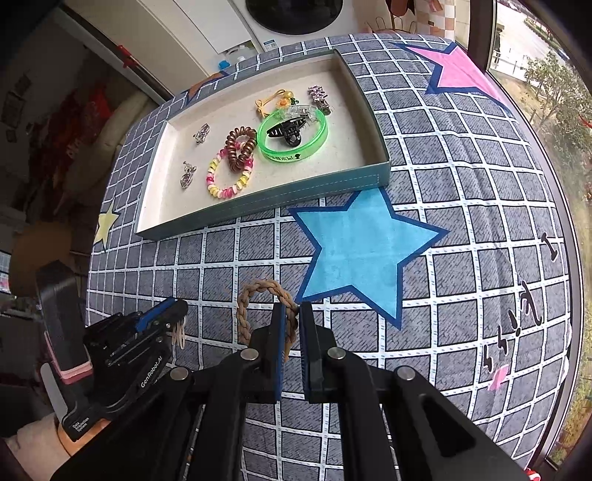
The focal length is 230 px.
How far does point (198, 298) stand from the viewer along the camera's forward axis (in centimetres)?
22.1

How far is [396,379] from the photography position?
0.062m

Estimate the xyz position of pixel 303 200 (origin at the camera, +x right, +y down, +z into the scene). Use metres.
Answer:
(0.012, -0.047, 0.199)

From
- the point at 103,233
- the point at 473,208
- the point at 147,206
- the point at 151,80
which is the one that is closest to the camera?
the point at 473,208

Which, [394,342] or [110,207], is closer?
[394,342]

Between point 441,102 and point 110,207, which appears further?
point 110,207

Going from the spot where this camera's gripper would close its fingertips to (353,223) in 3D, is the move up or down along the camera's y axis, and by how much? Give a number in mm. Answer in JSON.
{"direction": "up", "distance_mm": 61}

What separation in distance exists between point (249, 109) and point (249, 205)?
0.165 meters

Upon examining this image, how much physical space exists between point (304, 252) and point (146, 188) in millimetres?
238

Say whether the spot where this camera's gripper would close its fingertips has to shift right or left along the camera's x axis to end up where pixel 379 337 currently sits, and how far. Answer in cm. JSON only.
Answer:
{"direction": "right", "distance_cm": 6.8}

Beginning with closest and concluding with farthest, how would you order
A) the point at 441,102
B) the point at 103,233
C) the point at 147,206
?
1. the point at 441,102
2. the point at 147,206
3. the point at 103,233

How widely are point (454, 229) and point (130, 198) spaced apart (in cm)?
46.4

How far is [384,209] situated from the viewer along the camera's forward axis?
177 millimetres

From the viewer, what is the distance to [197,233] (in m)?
0.242

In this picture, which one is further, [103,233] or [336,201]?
[103,233]

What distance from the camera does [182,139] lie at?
0.303 m

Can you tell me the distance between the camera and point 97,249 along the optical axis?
0.348 m

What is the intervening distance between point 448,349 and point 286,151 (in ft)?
0.737

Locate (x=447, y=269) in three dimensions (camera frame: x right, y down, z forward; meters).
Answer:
(0.125, 0.013, 0.148)

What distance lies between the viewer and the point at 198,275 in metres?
0.227

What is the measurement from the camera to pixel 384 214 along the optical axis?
0.578ft

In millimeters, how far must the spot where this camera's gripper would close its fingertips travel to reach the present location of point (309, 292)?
57

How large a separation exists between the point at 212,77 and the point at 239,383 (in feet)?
1.625

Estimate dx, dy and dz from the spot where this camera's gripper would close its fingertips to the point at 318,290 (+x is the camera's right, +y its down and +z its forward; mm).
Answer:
(22, -6, 53)

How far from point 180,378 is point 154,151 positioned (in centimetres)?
33.5

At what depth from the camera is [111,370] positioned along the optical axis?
11.4 cm

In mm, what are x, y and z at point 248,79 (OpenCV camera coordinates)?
(-58, -244, 249)
